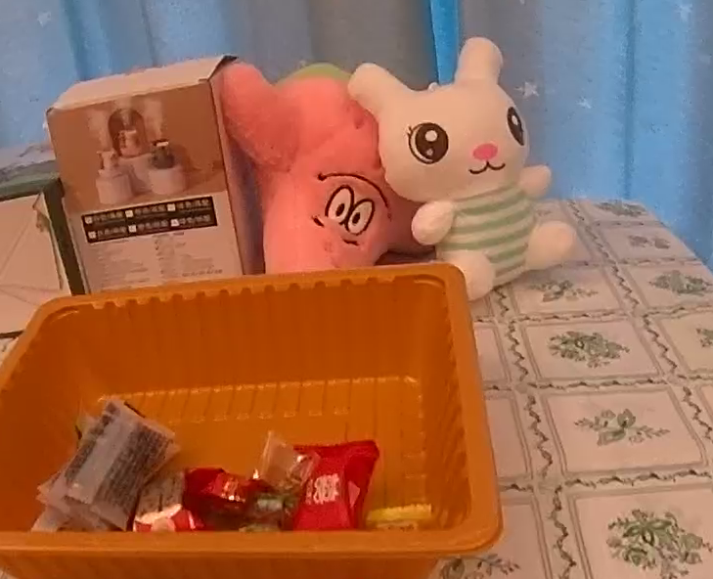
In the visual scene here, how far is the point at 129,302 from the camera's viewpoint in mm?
451

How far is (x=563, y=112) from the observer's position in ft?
2.299

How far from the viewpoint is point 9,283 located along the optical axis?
56.0 centimetres

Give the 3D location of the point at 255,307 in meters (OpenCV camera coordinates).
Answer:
(-0.061, 0.011, 0.447)

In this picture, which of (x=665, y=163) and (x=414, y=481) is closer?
(x=414, y=481)

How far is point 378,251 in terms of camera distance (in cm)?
57.8

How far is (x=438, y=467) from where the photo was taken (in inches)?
13.91

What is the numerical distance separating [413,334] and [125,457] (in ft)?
0.606

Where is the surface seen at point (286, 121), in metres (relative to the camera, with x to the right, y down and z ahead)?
(-0.052, -0.130, 0.554)

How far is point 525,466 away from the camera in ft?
1.248

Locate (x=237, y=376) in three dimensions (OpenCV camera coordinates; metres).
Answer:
(-0.076, 0.055, 0.462)

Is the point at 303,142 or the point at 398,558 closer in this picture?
the point at 398,558

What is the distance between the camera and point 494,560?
0.325 meters

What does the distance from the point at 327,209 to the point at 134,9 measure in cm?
46.3

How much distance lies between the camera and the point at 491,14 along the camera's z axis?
66.7cm

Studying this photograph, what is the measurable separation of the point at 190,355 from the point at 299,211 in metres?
0.151

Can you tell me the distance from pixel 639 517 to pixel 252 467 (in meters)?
0.211

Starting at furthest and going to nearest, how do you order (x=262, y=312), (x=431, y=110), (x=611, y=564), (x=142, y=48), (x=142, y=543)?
(x=142, y=48)
(x=431, y=110)
(x=262, y=312)
(x=611, y=564)
(x=142, y=543)

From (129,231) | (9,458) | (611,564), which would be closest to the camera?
(611,564)

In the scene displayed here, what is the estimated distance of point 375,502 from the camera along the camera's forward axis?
14.32 inches

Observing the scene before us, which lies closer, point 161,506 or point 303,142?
point 161,506

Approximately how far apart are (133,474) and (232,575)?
8.4 centimetres

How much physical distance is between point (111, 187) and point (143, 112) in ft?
0.217
